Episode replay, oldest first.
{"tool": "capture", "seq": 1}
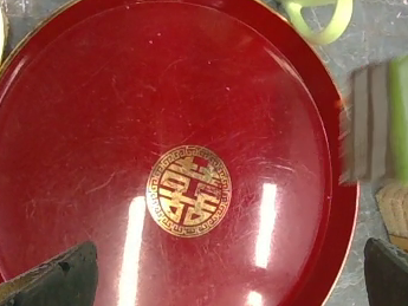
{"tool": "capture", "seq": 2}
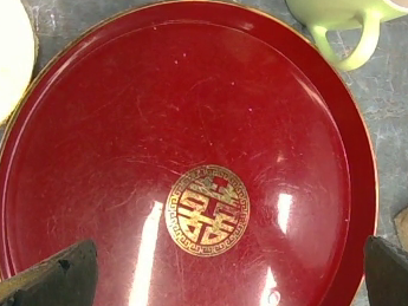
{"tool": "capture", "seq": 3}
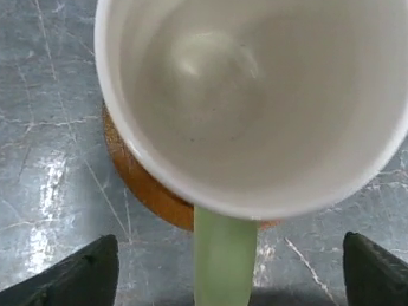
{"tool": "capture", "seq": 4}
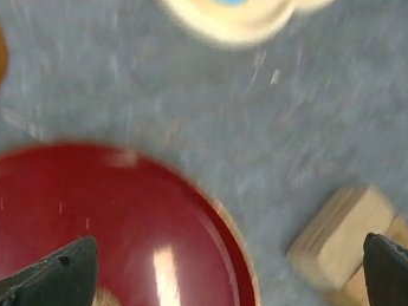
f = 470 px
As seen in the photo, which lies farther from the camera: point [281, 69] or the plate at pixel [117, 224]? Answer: Point [281, 69].
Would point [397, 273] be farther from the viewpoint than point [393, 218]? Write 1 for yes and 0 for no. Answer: 0
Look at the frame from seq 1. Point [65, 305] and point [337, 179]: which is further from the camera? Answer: Point [337, 179].
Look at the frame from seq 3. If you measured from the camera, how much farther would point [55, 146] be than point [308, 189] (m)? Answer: About 0.092 m.
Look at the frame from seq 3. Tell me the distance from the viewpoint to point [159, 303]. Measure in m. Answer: About 0.218 m.
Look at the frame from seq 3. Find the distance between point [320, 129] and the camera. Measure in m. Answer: About 0.141 m.
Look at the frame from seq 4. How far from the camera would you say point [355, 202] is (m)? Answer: About 0.432 m.
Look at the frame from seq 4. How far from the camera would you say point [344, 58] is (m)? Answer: About 0.513 m.
